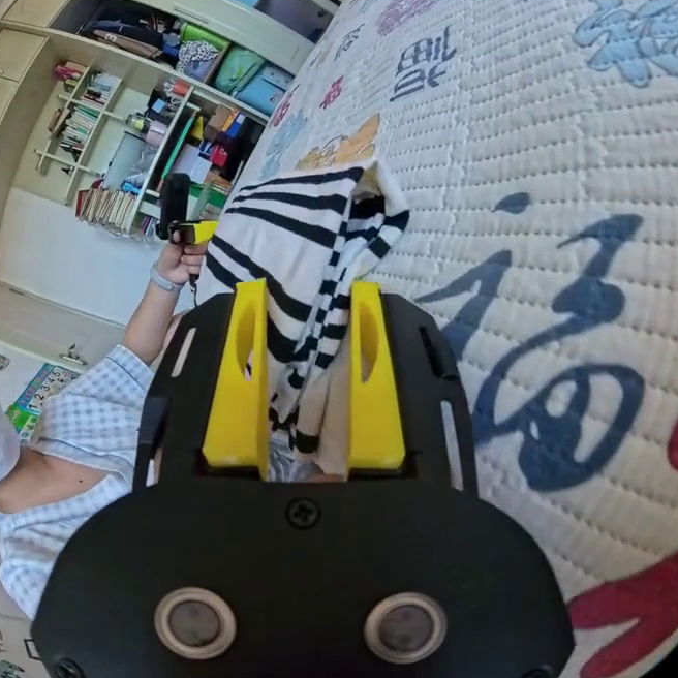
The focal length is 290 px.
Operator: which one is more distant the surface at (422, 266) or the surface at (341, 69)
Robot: The surface at (341, 69) is farther.
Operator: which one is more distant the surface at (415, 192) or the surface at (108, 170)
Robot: The surface at (108, 170) is farther.
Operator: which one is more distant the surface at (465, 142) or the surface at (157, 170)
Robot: The surface at (157, 170) is farther.
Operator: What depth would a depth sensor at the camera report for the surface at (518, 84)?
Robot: Depth: 10.1 cm.
